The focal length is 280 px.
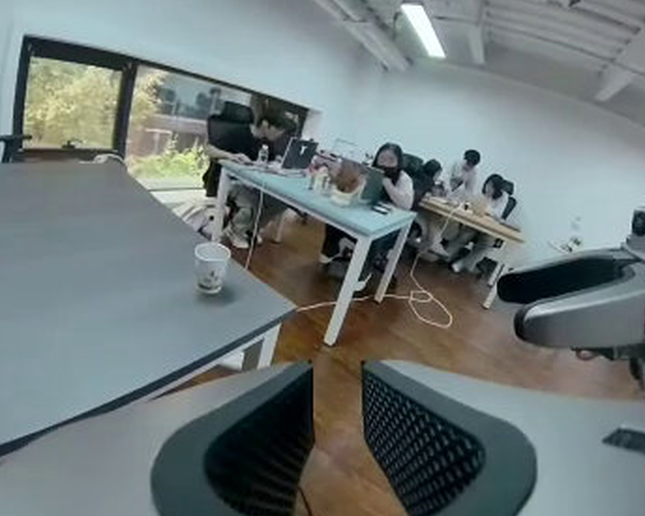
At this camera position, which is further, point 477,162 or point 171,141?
point 477,162

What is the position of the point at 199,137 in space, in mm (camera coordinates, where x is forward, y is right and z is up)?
(2697, -1313, 1234)

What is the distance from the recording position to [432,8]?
245.3 centimetres

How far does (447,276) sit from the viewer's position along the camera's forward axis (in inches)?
115.79

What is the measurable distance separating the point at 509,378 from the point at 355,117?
4155mm

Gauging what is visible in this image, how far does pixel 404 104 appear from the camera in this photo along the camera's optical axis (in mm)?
3877

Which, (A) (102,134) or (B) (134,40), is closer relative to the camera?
(B) (134,40)

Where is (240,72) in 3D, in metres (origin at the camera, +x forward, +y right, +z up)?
(2.491, -0.872, 1.885)

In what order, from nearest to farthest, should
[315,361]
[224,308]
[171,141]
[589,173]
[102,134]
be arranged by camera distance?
1. [224,308]
2. [315,361]
3. [102,134]
4. [171,141]
5. [589,173]

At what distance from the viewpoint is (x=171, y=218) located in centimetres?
82.9

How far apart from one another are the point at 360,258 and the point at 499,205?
2.443 meters

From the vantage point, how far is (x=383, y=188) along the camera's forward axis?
1.884 m

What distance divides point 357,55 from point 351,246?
339.7cm

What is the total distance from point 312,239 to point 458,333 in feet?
5.351

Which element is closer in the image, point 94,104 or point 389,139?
point 94,104

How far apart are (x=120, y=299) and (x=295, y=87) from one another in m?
3.495

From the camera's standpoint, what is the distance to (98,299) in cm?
45.1

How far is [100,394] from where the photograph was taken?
0.310 meters

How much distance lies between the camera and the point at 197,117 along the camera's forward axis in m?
2.549

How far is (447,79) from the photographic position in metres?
3.493

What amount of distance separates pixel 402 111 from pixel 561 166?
2.491 metres

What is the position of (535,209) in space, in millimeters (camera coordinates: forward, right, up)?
(3262, 2933, 606)

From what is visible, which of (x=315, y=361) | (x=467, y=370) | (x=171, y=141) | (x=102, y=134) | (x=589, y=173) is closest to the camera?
(x=315, y=361)
